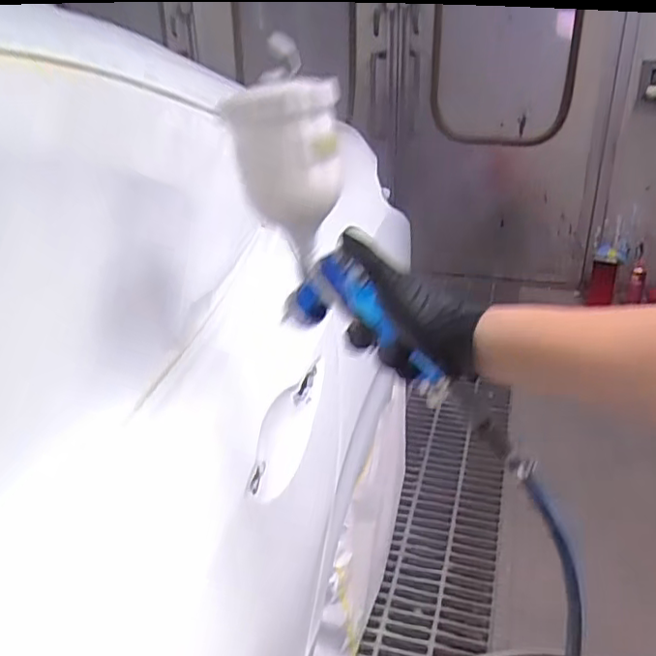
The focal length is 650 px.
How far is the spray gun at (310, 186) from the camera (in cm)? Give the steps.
Endpoints: (290, 38), (428, 405)
Actual size ~ 35.3 cm
Apparent size = sqrt((428 - 290)**2 + (405 - 38)**2) = 392 px
Depth = focal length * actual size / apparent size = 650 * 35.3 / 392 = 58.5 cm
